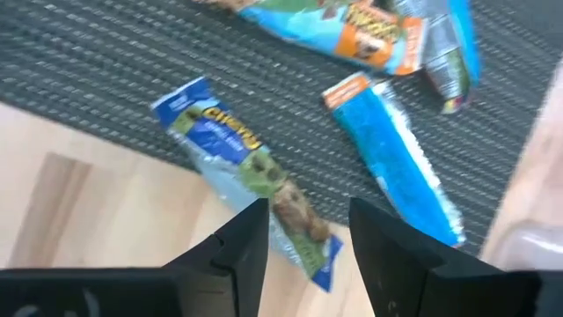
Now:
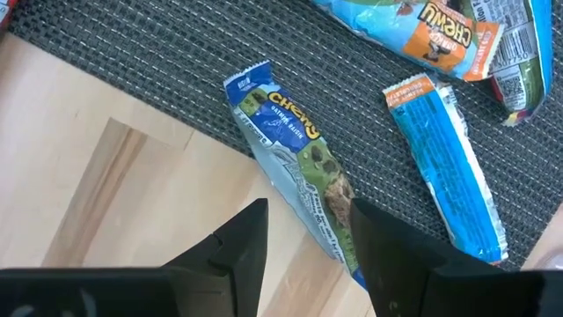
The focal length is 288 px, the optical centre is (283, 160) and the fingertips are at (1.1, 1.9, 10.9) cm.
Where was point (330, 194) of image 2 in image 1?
[277, 202]
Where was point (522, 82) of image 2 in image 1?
[451, 71]
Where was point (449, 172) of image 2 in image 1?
[397, 165]
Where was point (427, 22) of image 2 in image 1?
[352, 23]
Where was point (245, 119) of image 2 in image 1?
[181, 138]
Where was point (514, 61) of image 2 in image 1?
[442, 51]
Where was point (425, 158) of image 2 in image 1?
[372, 154]
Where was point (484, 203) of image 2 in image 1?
[433, 191]
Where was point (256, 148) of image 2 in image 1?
[201, 164]
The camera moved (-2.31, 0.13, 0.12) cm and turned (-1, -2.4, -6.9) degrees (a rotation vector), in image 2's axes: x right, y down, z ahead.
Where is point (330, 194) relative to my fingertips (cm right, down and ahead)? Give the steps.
Same point in image 1: (277, 202)
Lens distortion: small
Corrected for the turn = (277, 202) rotated by (1, 2.4, 6.9) degrees = (284, 197)
Shift in x = 284 - 330 = -46 px
Pixels from centre = 284 - 283 = 1 px
Depth = (focal length * move right - pixels from centre * move ahead) / shift = (288 * (-2.31) - 1 * 0.12) / (-46) = (-665.28 - 0.12) / (-46) = -665.4 / (-46) = 14.5 cm
Right of the camera = (x - centre x) * depth / focal length = (330 - 283) * 14.5 / 288 = 2.4 cm
Down from the camera = (y - centre y) * depth / focal length = (194 - 160) * 14.5 / 288 = 1.7 cm
Offset = (right, down, depth) - fingertips = (2.4, 1.7, 14.5) - (1.1, 1.9, 10.9) = (1.3, -0.2, 3.6) cm
Between the fingers? no
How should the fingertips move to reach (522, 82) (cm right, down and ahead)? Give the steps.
Same point in image 1: (451, 71)
Lens distortion: small
Corrected for the turn = (451, 71) rotated by (1, 2.4, 6.9) degrees = (479, 85)
Shift in x = 479 - 522 = -43 px
Pixels from centre = 479 - 283 = 196 px
Depth = (focal length * move right - pixels from centre * move ahead) / shift = (288 * (-2.31) - 196 * 0.12) / (-43) = (-665.28 - 23.52) / (-43) = -688.8 / (-43) = 16.0 cm
Right of the camera = (x - centre x) * depth / focal length = (522 - 283) * 16.0 / 288 = 13.3 cm
Down from the camera = (y - centre y) * depth / focal length = (82 - 160) * 16.0 / 288 = -4.3 cm
Offset = (right, down, depth) - fingertips = (13.3, -4.3, 16.0) - (1.1, 1.9, 10.9) = (12.2, -6.2, 5.1) cm
Between the fingers? no
